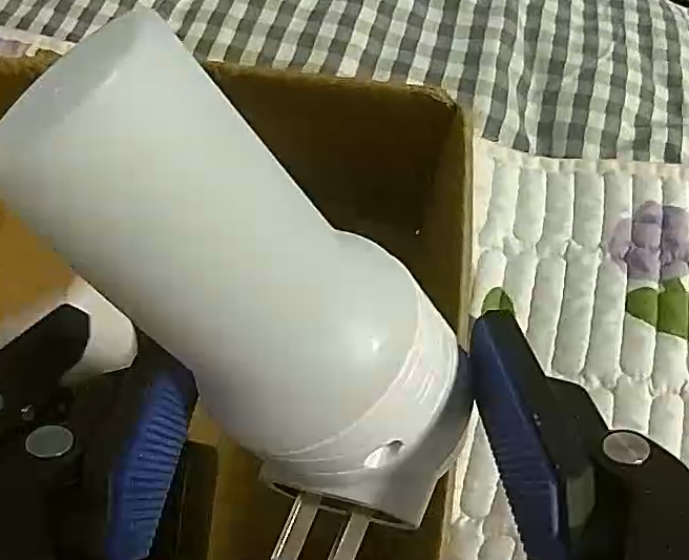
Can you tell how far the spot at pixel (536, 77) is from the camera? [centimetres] 34.2
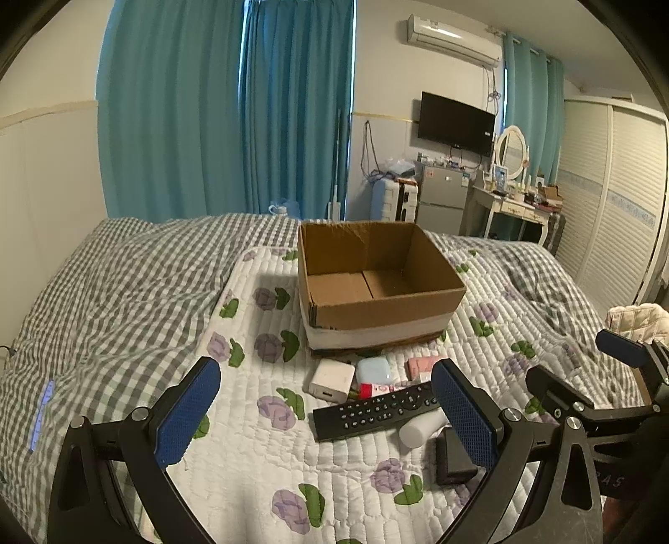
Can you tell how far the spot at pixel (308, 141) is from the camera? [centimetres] 197.1
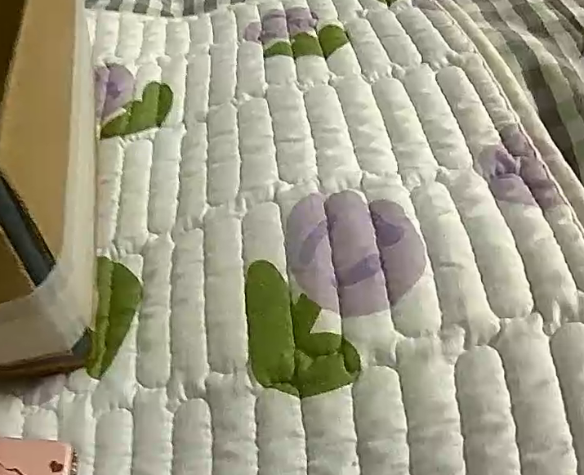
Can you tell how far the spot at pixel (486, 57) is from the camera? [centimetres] 21.0
